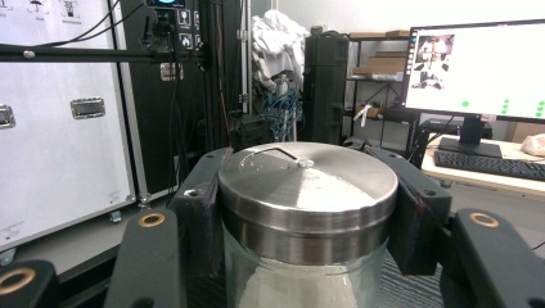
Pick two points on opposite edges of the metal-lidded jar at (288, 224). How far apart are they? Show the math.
Actual span ≈ 4.3 cm
Opposite edges: (224, 225), (386, 223)
Span in pixels = √((386 - 224)² + (225 - 223)²) = 162 px
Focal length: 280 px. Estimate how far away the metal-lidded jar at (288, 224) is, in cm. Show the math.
Distance = focal length × actual span / span in pixels = 280 × 4.3 / 162 = 7.4 cm
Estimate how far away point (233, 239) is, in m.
0.077
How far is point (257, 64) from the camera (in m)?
2.477
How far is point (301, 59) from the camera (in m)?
2.552
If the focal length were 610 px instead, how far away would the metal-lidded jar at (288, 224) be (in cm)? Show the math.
Distance = focal length × actual span / span in pixels = 610 × 4.3 / 162 = 16.2 cm
